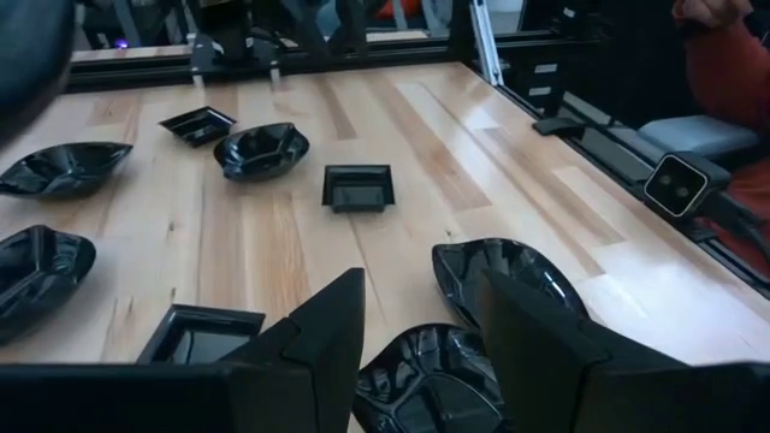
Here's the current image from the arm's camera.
finger-to-angular black plate located at (65, 172) gap (millimeters): 397
the black square dish located at (201, 125) in-plane end effector correction (millimeters; positive means right and up): -220, 7
the black square dish located at (201, 125) approach depth from fingertips (millimeters): 347
